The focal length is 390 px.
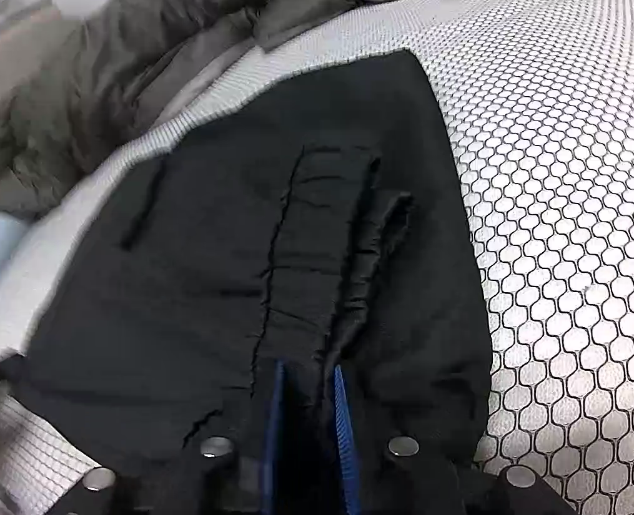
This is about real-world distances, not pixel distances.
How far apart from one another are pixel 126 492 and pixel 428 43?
1.444ft

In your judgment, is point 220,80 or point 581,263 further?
point 220,80

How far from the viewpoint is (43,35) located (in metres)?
1.378

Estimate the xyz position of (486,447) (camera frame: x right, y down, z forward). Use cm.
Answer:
(6.3, 6.8, 11.9)

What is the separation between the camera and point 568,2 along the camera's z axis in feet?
0.995

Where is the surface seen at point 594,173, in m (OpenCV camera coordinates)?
(0.151, -0.047, 0.166)

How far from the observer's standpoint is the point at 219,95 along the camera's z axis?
1.975 ft

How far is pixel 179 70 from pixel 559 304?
79.6 cm

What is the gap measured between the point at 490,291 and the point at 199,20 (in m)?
0.835

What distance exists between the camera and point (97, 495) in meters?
0.056

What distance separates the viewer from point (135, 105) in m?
0.692

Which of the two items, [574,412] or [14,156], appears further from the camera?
[14,156]

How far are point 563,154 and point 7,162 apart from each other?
3.704ft

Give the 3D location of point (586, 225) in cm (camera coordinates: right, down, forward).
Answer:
(13.0, -1.7, 15.3)

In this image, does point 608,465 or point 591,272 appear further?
point 591,272

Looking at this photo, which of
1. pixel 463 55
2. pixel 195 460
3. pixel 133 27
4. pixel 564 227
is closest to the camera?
pixel 195 460

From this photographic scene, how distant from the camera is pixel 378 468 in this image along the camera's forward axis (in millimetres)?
73

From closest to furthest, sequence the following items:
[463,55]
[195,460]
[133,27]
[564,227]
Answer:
[195,460]
[564,227]
[463,55]
[133,27]

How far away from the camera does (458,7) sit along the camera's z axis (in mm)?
404

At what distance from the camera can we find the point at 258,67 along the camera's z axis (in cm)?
60.9

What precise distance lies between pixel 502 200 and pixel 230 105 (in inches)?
17.91

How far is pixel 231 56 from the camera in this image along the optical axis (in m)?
0.734

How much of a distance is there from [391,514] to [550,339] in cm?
10.7
